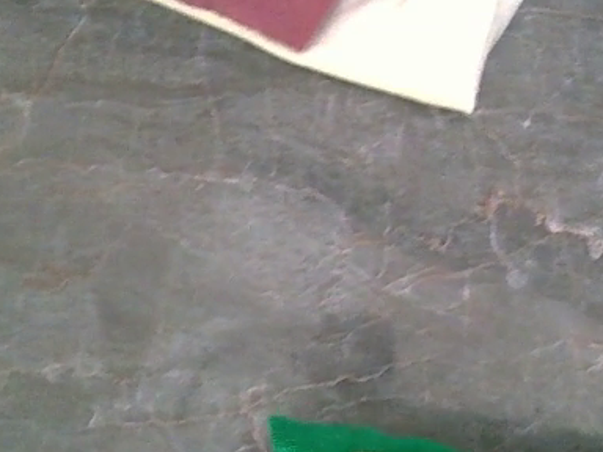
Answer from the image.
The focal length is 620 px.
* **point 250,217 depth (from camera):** 7in
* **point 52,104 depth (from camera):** 8in
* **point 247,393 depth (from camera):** 7in
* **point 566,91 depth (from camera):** 7in
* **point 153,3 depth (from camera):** 8in
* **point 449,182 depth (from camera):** 7in
